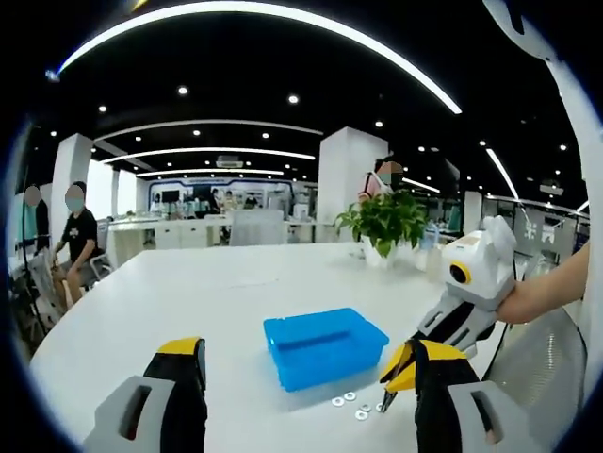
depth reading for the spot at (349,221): 0.827 m
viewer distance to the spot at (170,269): 0.629 m
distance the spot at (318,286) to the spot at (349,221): 0.344 m
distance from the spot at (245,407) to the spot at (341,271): 0.623 m
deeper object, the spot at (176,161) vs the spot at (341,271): the spot at (176,161)
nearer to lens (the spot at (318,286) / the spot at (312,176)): the spot at (318,286)
